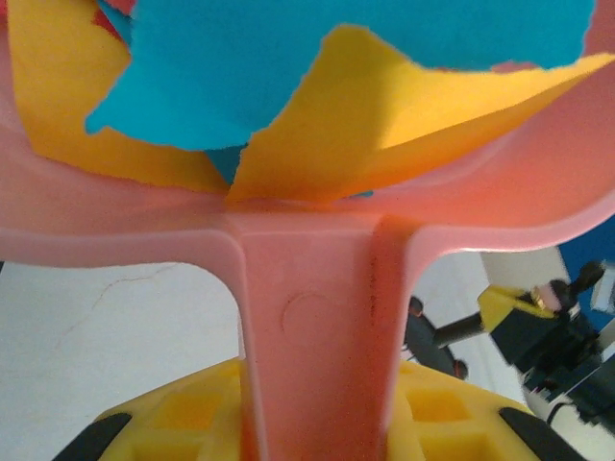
Euclidean the surface at (20, 278)–the surface at (167, 371): 151 millimeters
viewer distance to the surface at (438, 337): 449 millimeters
the surface at (20, 278) camera range: 315 millimeters
which farther the surface at (390, 408) or the surface at (167, 371): the surface at (167, 371)
measured depth of the surface at (348, 289): 62 millimeters
